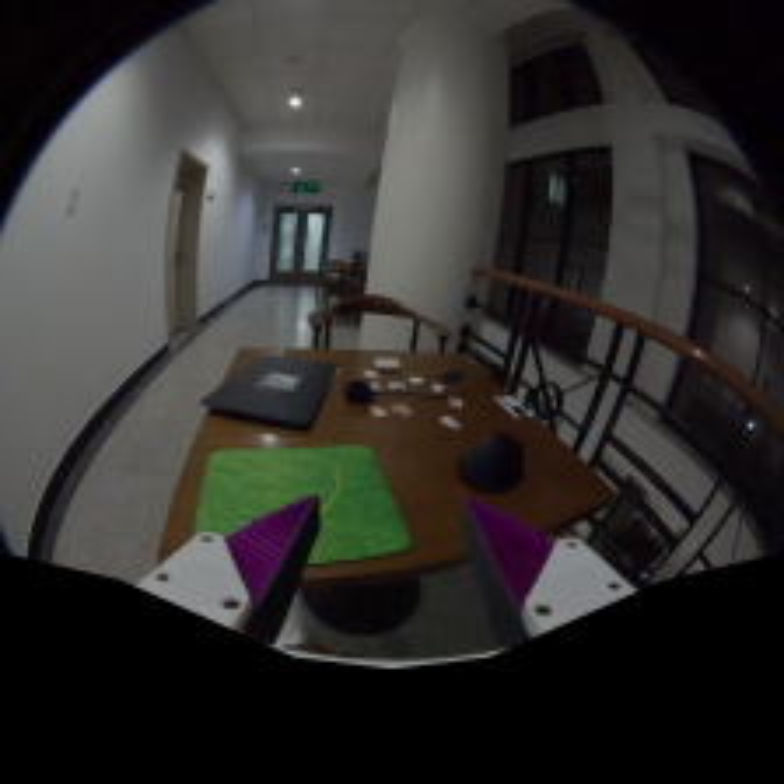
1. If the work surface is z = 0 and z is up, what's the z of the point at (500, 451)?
Its height is 0.06 m.
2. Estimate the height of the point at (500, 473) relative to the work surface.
Its height is 0.03 m.
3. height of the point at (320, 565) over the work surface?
Its height is 0.00 m.
